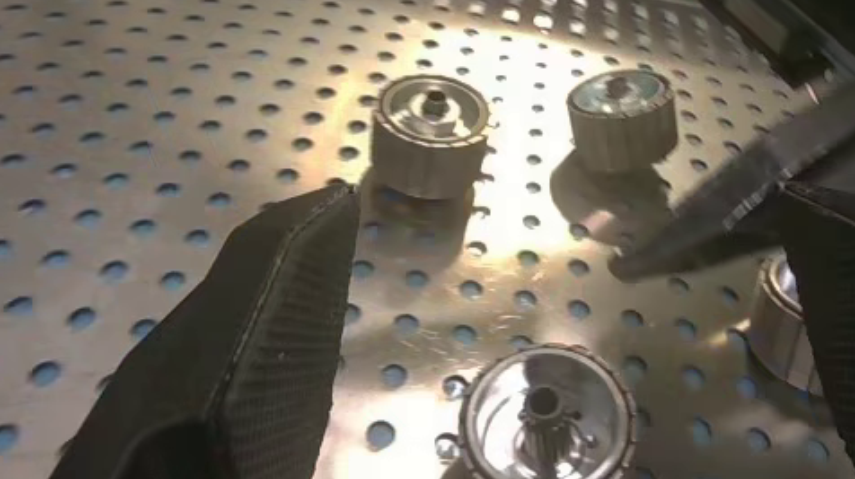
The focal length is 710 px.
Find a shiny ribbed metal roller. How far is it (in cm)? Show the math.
Location: (622, 113)
Edge pixels: (571, 129), (672, 112)
Span in the image = √((672 − 571)² + (129 − 112)²) = 102 px
True span ≈ 3.3 cm
Distance = focal length × true span / span in the image = 710 × 3.3 / 102 = 23.0 cm
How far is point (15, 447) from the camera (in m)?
0.14
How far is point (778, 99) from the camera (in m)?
0.29
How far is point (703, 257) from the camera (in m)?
0.12
